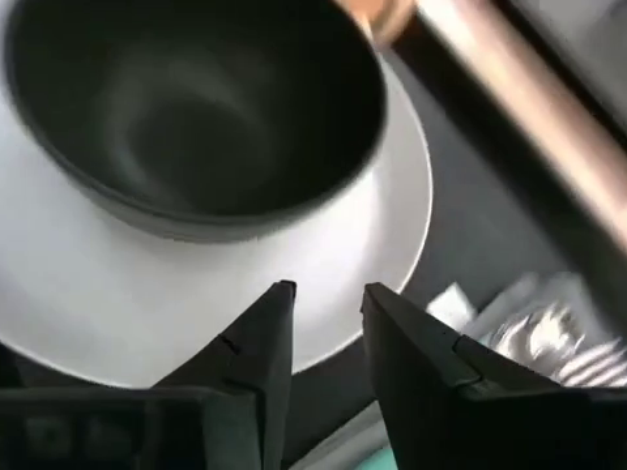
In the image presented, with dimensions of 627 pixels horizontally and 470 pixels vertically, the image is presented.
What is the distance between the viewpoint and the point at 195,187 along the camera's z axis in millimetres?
204

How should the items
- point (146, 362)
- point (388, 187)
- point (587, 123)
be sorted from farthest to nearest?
1. point (587, 123)
2. point (388, 187)
3. point (146, 362)

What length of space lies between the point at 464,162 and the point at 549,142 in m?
0.085

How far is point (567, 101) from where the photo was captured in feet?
1.228

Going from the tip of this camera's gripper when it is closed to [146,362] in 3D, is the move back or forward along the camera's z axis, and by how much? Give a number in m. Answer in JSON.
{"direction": "forward", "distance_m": 0.058}

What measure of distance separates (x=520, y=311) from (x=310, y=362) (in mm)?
134

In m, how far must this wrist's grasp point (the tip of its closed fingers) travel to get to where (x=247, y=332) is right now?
0.038

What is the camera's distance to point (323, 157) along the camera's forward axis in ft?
0.670

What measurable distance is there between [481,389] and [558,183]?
0.293m

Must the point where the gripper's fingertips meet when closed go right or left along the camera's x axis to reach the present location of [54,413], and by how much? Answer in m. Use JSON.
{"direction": "left", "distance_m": 0.027}

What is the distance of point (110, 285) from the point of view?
0.187 m

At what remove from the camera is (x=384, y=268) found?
21.8 cm

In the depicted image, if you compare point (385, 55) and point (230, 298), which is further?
point (385, 55)

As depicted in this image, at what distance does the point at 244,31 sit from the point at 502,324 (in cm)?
21.0

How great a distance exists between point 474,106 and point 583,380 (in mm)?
196

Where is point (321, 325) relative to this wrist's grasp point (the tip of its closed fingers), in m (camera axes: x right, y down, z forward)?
(-0.003, 0.023, 0.088)

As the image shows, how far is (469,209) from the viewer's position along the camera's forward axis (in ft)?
0.970

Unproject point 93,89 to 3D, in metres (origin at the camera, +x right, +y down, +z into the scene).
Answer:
(-0.100, -0.066, 0.189)

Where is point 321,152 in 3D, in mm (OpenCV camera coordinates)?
(4, -40, 208)

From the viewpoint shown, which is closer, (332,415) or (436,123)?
(332,415)

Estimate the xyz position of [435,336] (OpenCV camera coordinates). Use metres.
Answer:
(0.022, 0.018, 0.077)

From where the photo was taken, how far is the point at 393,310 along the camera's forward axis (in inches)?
3.49

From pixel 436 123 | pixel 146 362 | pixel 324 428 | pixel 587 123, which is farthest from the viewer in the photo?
pixel 587 123

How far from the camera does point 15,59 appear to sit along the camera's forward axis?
139 mm

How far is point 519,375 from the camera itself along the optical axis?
6.4cm

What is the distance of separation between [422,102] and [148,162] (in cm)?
20.9

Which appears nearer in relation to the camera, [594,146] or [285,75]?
[285,75]
